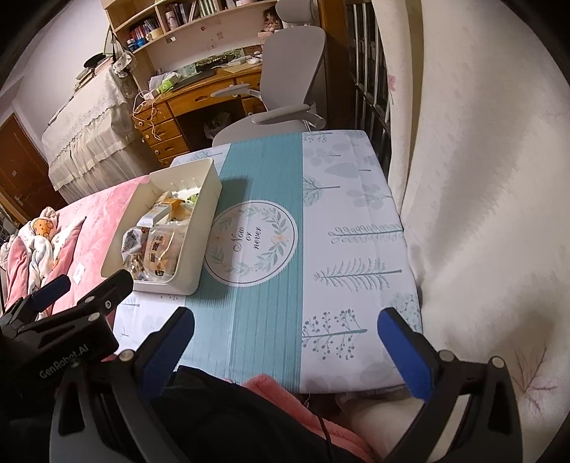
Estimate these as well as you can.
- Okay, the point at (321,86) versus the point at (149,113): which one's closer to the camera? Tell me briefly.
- That's the point at (321,86).
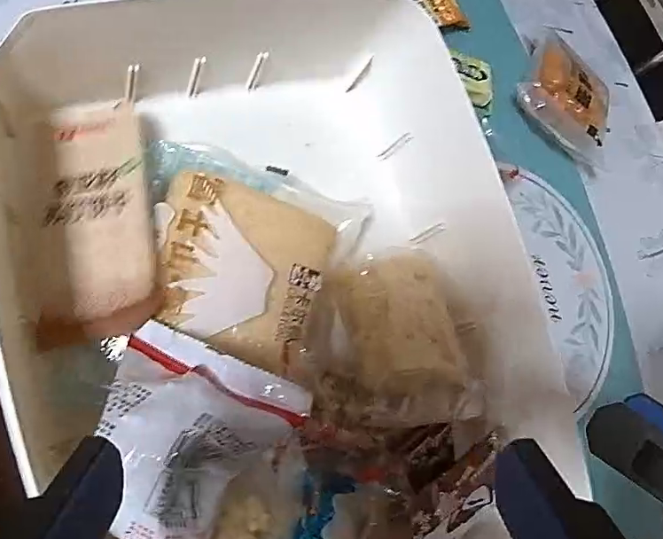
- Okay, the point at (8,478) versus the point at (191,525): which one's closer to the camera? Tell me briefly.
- That's the point at (191,525).
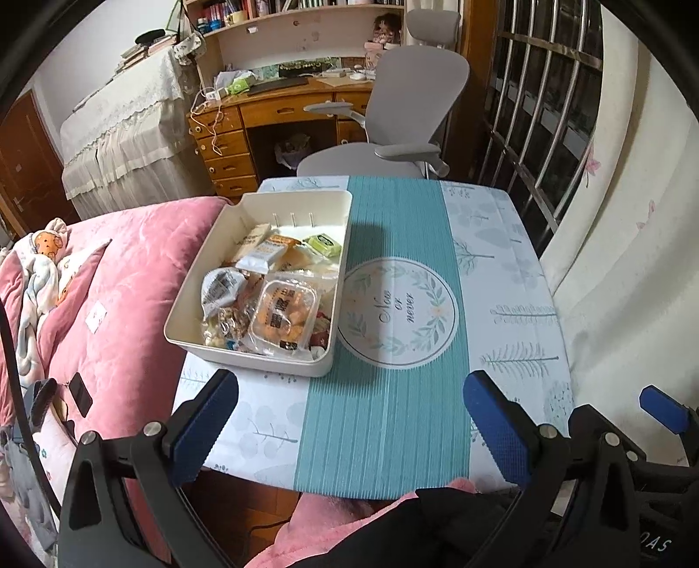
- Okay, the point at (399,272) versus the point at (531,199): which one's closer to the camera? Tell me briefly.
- That's the point at (399,272).
